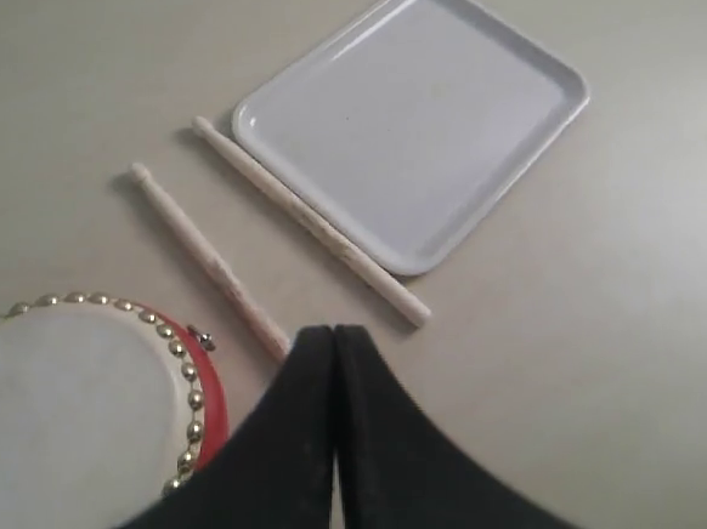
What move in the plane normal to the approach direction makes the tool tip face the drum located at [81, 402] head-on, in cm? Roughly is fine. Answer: Left 11 centimetres, down 9 centimetres.
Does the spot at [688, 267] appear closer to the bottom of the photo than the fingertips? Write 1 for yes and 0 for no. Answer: 0.
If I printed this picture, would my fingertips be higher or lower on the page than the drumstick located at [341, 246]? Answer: The fingertips are lower in the picture.
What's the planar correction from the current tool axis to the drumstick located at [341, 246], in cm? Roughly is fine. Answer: Right 1 centimetre, down 10 centimetres.
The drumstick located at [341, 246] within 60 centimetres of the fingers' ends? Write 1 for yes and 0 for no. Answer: 1
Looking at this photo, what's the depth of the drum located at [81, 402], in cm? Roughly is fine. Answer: About 26 centimetres.
